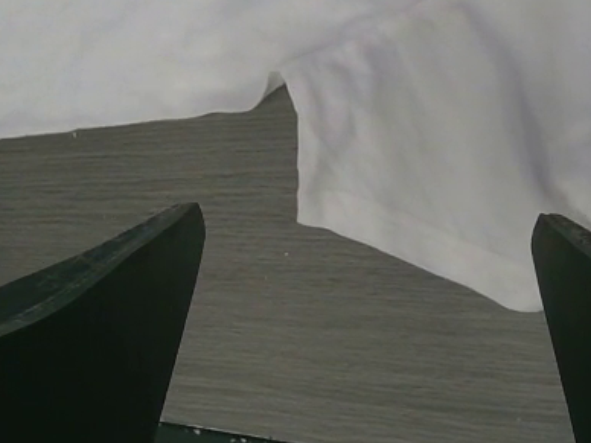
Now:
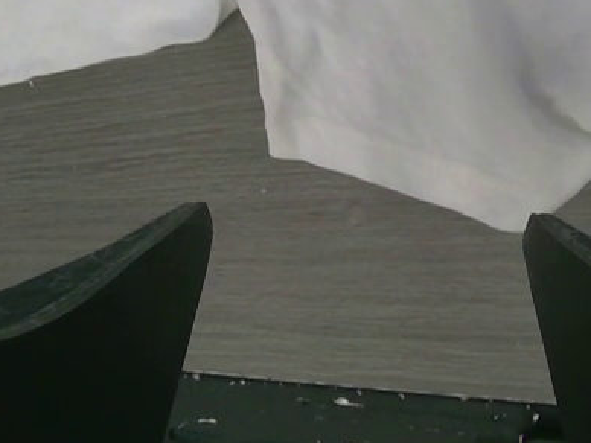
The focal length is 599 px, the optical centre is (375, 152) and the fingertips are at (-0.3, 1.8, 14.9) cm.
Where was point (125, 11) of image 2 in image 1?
[175, 78]
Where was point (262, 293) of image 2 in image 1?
[274, 352]
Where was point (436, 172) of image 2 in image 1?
[452, 250]
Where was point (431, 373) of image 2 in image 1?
out of view
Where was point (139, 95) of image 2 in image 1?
[177, 155]
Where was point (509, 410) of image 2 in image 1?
out of view
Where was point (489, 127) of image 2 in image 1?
[505, 213]
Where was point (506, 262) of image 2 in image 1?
[512, 340]
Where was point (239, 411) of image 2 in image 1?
out of view
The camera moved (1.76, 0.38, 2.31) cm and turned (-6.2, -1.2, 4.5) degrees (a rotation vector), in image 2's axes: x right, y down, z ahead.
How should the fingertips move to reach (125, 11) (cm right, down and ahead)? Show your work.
In image 1: (175, 78)
Lens distortion: small
With the camera's turn undone = (175, 78) rotated by (6.2, 1.2, -4.5) degrees = (178, 28)
Disparity in x = 178 - 125 = 53 px
Pixels from centre = 178 - 375 = -197 px
Depth = (focal length * move right - pixels from centre * move ahead) / disparity = (599 * 1.76 - (-197) * 2.31) / 53 = (1054.24 - (-455.07)) / 53 = 1509.31 / 53 = 28.5 cm
Right of the camera ~ -12.0 cm
Down from the camera ~ -6.8 cm
Offset = (right, down, depth) - fingertips = (-12.0, -6.8, 28.5) - (-0.3, 1.8, 14.9) = (-11.7, -8.6, 13.6) cm
Is that point where the fingertips would close? no
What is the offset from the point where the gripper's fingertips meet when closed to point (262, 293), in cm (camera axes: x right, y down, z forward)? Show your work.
In image 1: (274, 352)
Lens distortion: small
With the camera's turn undone = (274, 352) rotated by (6.2, 1.2, -4.5) degrees = (303, 288)
Disparity in x = 303 - 262 = 41 px
Pixels from centre = 303 - 375 = -72 px
Depth = (focal length * move right - pixels from centre * move ahead) / disparity = (599 * 1.76 - (-72) * 2.31) / 41 = (1054.24 - (-166.32)) / 41 = 1220.56 / 41 = 29.8 cm
Right of the camera = (x - centre x) * depth / focal length = (262 - 375) * 29.8 / 599 = -5.6 cm
Down from the camera = (y - centre y) * depth / focal length = (293 - 152) * 29.8 / 599 = 7.0 cm
Offset = (right, down, depth) - fingertips = (-5.6, 7.0, 29.8) - (-0.3, 1.8, 14.9) = (-5.3, 5.2, 14.9) cm
Is that point where the fingertips would close? no
